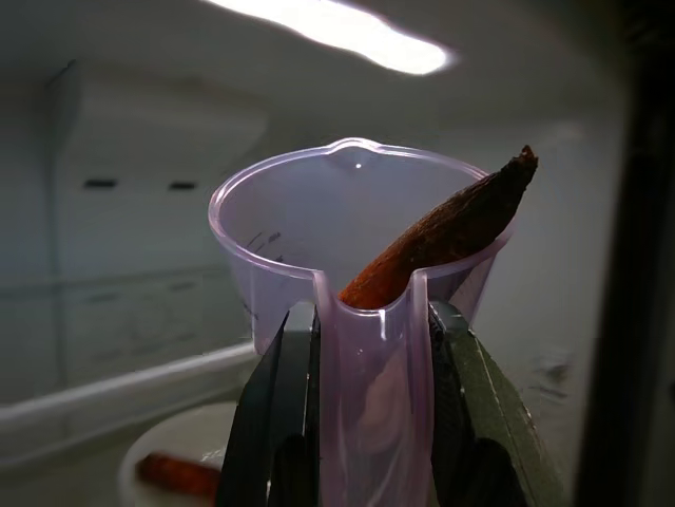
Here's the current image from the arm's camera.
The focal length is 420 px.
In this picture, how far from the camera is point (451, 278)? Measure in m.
The depth is 0.106 metres.

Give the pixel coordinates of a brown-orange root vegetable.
(443, 238)

